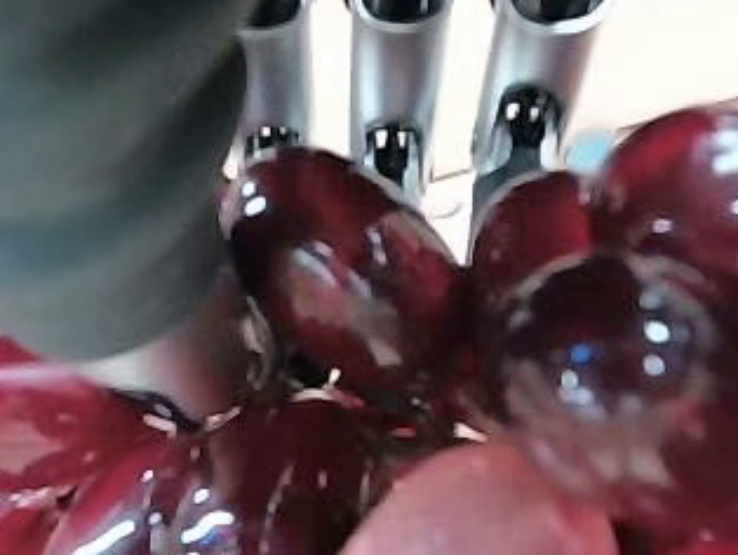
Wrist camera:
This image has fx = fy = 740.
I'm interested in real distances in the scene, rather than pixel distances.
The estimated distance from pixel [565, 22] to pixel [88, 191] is 8.8cm.
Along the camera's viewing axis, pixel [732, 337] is 7.6cm out.
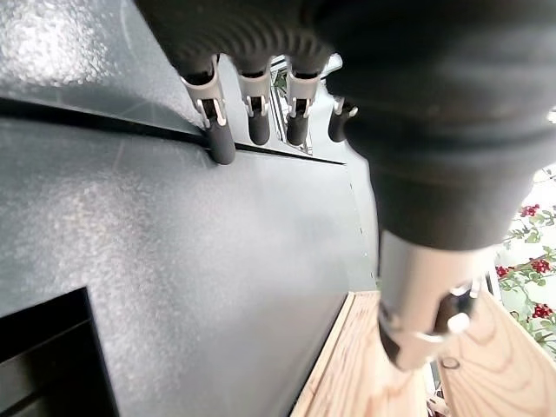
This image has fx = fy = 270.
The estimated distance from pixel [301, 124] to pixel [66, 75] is 10.7cm.
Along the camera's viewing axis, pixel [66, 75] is 8.6cm out.
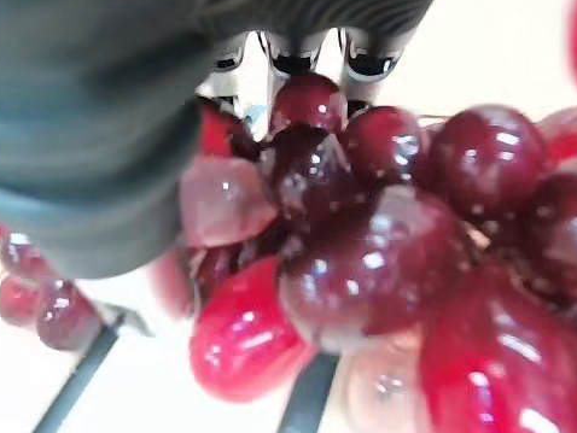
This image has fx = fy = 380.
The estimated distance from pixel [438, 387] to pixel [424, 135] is 6.3cm.
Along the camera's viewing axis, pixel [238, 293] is 9.5cm out.
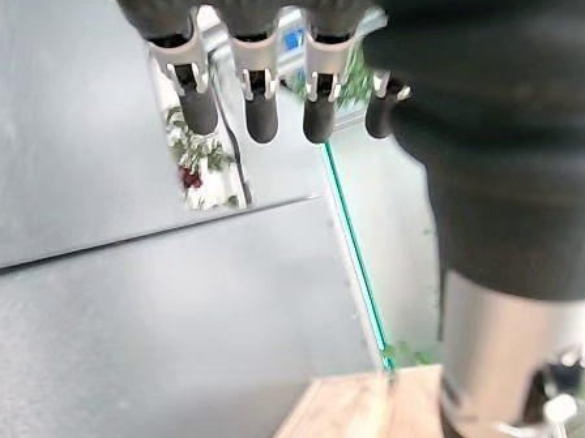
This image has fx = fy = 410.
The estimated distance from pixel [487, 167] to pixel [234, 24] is 9.0cm.
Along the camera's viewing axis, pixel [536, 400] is 6.6cm out.
